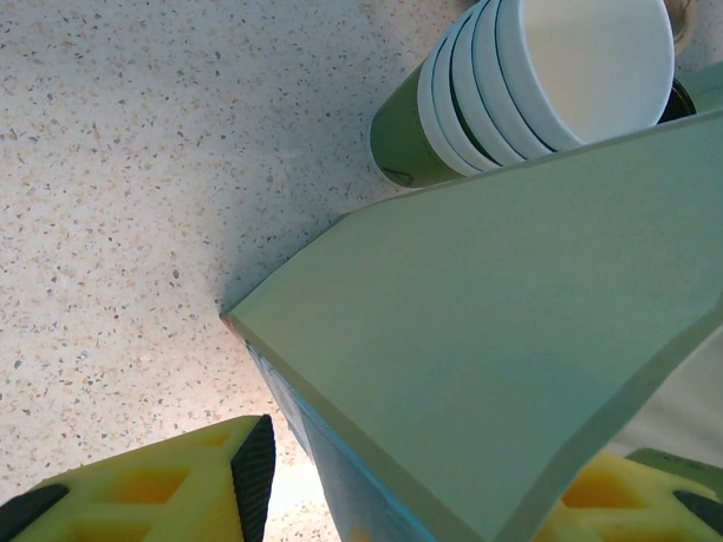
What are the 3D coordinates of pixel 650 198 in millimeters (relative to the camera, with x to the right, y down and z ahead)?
(61, -15, 96)

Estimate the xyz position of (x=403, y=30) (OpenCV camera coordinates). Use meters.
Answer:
(0.031, -0.181, 0.343)

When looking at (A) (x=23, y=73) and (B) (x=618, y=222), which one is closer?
(B) (x=618, y=222)

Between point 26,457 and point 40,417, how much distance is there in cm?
2.2

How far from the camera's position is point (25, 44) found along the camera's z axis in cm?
25.2

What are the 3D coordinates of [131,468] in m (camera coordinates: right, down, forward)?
(-0.035, 0.030, 0.069)

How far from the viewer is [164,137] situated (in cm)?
27.9

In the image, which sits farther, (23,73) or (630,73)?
(23,73)

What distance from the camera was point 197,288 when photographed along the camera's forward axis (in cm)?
28.6

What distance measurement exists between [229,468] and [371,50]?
32.7 cm

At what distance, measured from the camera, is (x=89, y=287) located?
0.263 metres

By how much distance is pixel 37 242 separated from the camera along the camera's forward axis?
253 millimetres

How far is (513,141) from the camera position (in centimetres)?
19.7

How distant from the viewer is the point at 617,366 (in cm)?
6.8

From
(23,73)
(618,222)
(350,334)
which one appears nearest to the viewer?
(618,222)

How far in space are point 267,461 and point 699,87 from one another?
19.78 inches

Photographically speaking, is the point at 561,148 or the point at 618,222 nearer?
the point at 618,222

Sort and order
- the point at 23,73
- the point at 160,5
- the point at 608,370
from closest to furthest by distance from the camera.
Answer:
the point at 608,370 → the point at 23,73 → the point at 160,5

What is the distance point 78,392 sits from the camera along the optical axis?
261mm

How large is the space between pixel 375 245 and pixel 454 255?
2.72 inches

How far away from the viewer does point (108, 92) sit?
26.7 cm

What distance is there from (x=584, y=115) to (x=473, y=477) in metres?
0.166

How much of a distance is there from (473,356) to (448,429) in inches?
0.70
